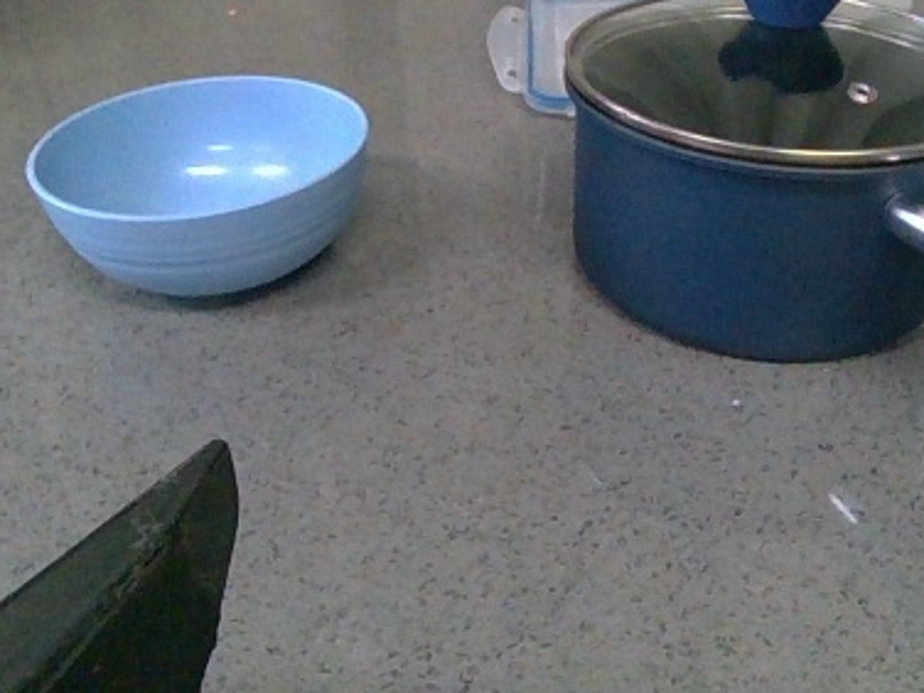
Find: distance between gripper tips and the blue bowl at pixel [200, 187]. 393 mm
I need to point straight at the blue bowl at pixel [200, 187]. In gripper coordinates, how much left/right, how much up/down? left 165 mm; down 132 mm
